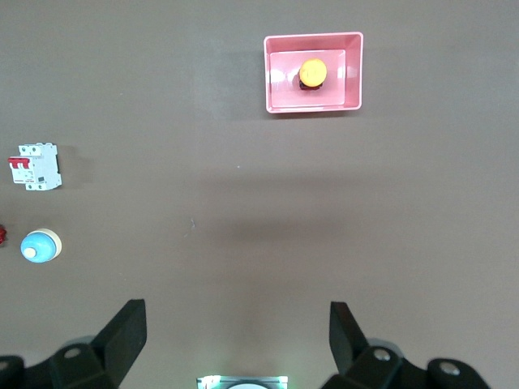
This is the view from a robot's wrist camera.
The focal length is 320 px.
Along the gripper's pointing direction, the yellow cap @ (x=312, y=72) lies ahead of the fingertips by 31 cm.
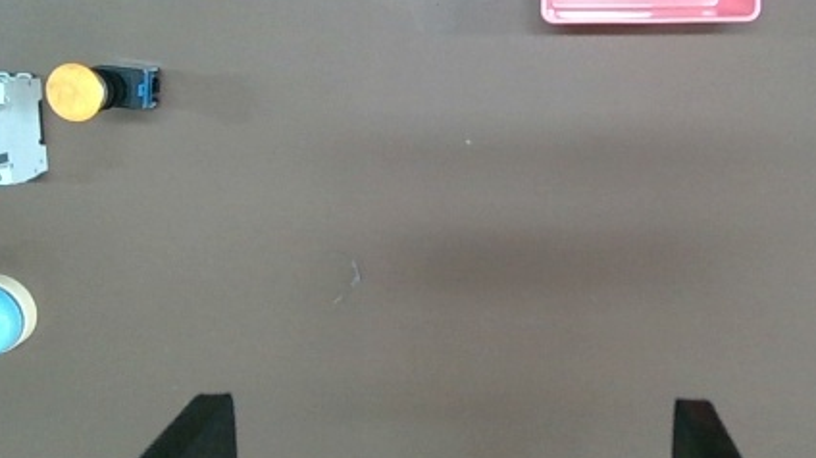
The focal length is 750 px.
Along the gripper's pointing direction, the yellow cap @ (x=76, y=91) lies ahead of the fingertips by 34 cm.
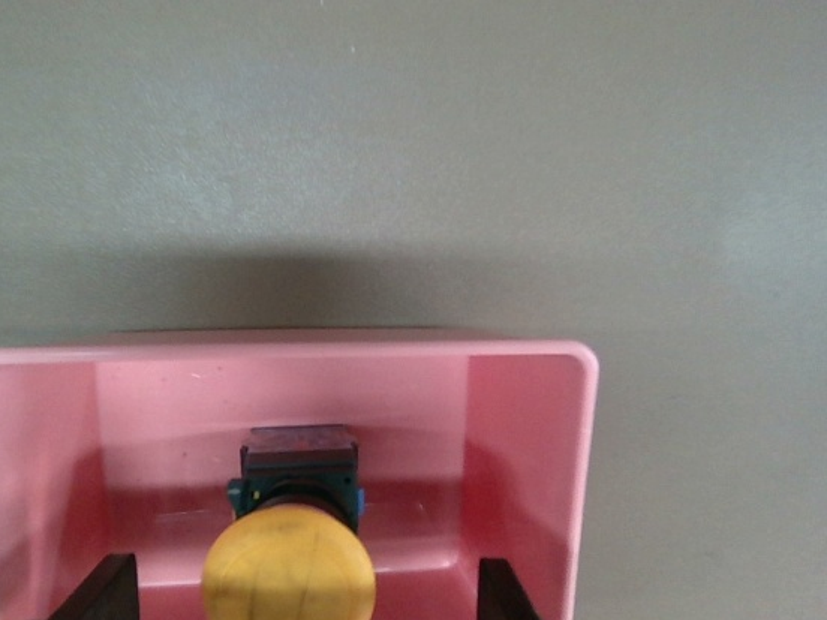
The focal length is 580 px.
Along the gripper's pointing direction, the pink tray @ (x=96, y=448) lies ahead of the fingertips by 3 cm.
